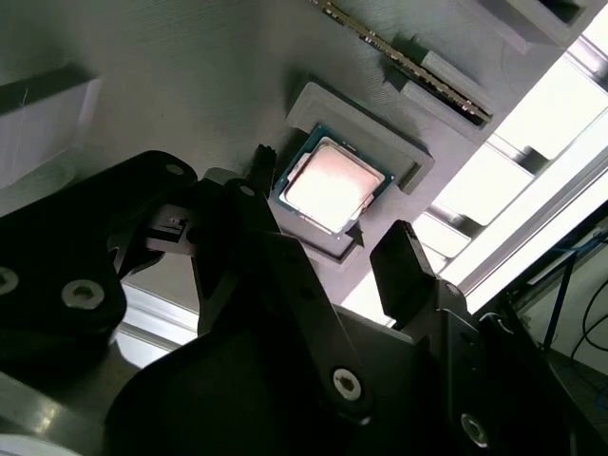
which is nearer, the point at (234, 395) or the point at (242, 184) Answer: the point at (234, 395)
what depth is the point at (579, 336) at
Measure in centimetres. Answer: 122.8 cm
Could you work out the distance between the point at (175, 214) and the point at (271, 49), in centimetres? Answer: 7.3 cm
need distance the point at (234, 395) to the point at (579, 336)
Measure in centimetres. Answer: 152.6 cm
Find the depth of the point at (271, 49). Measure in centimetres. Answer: 13.5 cm
